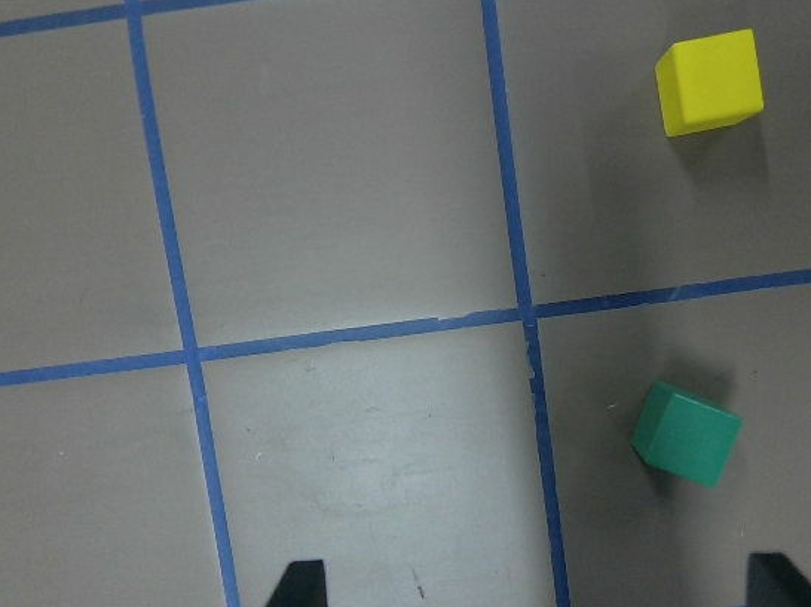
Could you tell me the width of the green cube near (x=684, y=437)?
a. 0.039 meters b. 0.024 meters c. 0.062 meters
c
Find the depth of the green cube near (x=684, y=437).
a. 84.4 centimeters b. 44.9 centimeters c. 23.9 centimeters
b
